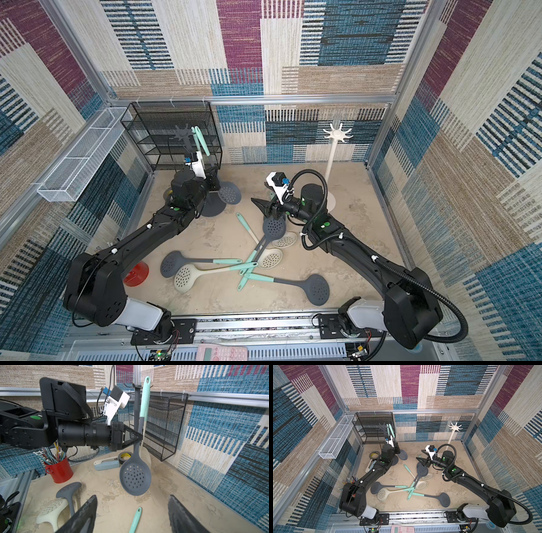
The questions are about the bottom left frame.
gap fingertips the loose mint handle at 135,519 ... 12.6 in
